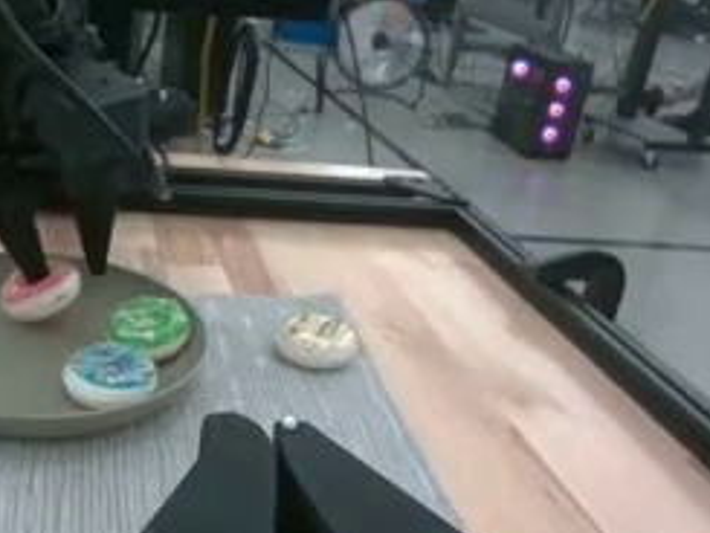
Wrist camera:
Prompt: Where along the depth axis is the spot at (618, 192), counting from the camera?
Response: roughly 179.4 in

Prompt: camera to the spot at (563, 360) distance pls
Response: roughly 25.5 in

Prompt: From the camera, how far is the spot at (59, 88)?
Response: roughly 18.1 in

Prompt: what is distance of the spot at (636, 302) to the camera
Response: roughly 133.2 in

Prompt: The spot at (44, 39) and the spot at (59, 380): distance?
Response: roughly 7.1 in

Prompt: Please tell me the depth of the spot at (59, 380) as seen from the camera.
Response: roughly 19.1 in

Prompt: Out of the spot at (624, 236) and the spot at (44, 39), which one is the farther away?
Response: the spot at (624, 236)

Prompt: Find the real distance, not the image one, between the spot at (563, 360) and the spot at (618, 192).
Response: roughly 159.9 in

